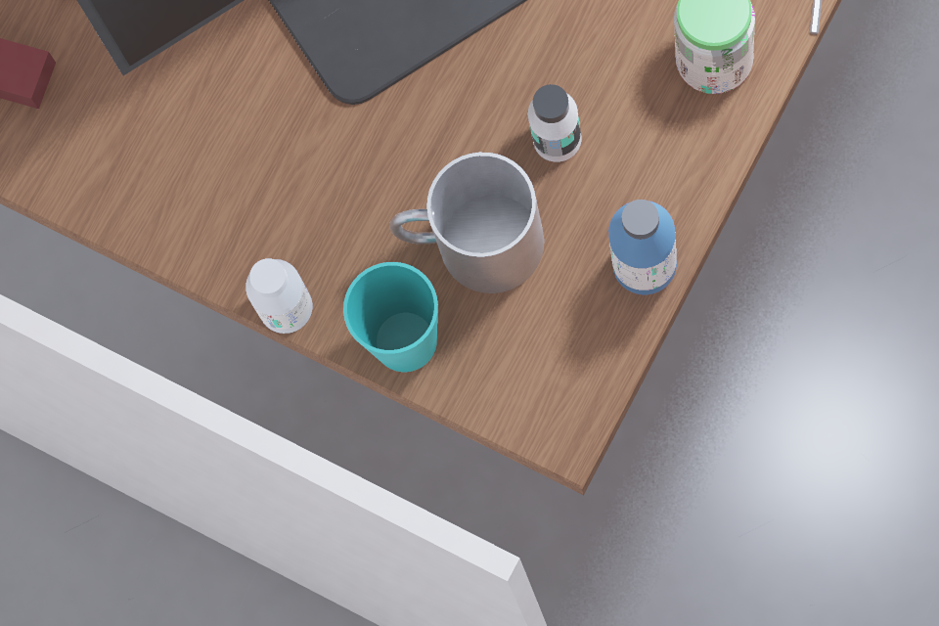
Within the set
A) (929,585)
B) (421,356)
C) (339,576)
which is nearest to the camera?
(421,356)

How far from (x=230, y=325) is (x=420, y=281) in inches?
36.46

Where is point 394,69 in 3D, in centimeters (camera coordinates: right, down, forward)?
(-6.5, -21.3, 243.1)

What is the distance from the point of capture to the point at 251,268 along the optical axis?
230.1 cm

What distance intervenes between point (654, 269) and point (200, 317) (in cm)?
100.4

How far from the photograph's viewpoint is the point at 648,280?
2.325m

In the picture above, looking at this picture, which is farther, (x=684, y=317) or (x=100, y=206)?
(x=684, y=317)

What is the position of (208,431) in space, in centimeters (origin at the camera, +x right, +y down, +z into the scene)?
(-20.4, 9.3, 217.3)

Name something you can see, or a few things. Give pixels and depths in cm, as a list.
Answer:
- bottle (643,246): 226.2 cm

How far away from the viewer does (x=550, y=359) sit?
2.362m

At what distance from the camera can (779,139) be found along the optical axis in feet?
10.445

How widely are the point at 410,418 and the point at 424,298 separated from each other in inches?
32.49

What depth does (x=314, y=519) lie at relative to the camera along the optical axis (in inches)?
94.03

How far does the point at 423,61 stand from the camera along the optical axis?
243.1 cm

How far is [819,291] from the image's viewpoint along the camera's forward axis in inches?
123.37

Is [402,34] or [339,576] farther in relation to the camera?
[339,576]

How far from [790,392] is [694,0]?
88.9 cm

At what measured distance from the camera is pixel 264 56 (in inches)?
96.66
